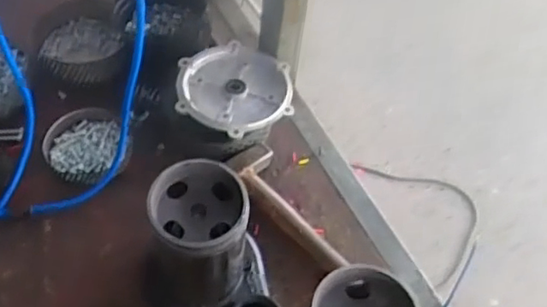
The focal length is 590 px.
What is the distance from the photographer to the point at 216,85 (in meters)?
0.736

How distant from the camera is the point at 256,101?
0.728m

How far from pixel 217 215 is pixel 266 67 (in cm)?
27.6

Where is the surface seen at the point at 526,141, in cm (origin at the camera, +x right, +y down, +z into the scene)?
(74.3, -3.5, 175.0)

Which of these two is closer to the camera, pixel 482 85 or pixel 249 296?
pixel 249 296

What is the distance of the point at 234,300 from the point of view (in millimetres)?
602

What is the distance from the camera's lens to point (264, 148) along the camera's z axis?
741mm

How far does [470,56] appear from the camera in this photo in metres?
1.958

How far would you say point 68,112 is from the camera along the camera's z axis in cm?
77.0

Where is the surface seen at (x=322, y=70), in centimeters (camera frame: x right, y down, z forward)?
(15.8, -26.8, 191.4)

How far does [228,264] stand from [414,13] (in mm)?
1636

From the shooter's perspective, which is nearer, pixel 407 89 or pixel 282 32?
pixel 282 32

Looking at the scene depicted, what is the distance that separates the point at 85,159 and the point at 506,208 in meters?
1.265

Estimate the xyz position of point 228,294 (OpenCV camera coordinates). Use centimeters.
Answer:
(-4.6, 14.5, 60.6)

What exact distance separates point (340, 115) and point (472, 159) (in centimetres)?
41.6

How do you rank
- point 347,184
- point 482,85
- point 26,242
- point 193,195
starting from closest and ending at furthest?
point 193,195 < point 26,242 < point 347,184 < point 482,85

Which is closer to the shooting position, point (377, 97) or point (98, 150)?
point (98, 150)

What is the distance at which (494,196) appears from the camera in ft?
5.481

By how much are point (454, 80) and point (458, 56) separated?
0.310 feet

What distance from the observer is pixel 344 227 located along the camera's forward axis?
707 millimetres

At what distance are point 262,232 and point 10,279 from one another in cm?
28.4

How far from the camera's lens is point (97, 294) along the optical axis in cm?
64.0

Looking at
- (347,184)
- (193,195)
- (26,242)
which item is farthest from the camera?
(347,184)
